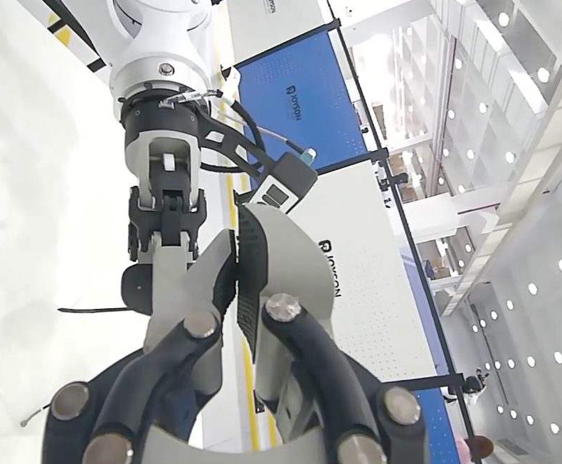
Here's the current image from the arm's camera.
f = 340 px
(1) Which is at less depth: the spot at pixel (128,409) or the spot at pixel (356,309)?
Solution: spot at pixel (128,409)
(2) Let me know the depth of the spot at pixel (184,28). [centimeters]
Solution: 25
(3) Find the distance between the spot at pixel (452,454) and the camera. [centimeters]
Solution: 172
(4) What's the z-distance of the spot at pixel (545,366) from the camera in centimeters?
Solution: 553
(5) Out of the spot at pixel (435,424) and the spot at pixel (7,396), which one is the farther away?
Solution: spot at pixel (435,424)
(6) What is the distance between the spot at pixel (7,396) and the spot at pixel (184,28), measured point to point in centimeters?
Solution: 34
